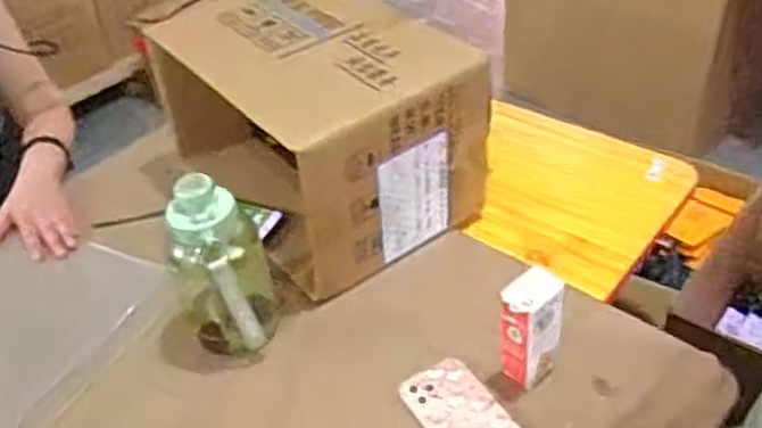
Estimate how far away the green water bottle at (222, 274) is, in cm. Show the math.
Opposite edges: (188, 172), (248, 352)
True span ≈ 21.3 cm
Apparent span = √((248 − 188)² + (352 − 172)²) = 190 px
Focal length ≈ 770 px
Distance = focal length × true span / apparent span = 770 × 21.3 / 190 = 86.3 cm
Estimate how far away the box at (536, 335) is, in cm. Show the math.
Opposite edges: (534, 265), (525, 389)
True span ≈ 13.1 cm
Apparent span = √((534 − 525)² + (389 − 265)²) = 124 px
Distance = focal length × true span / apparent span = 770 × 13.1 / 124 = 81.3 cm
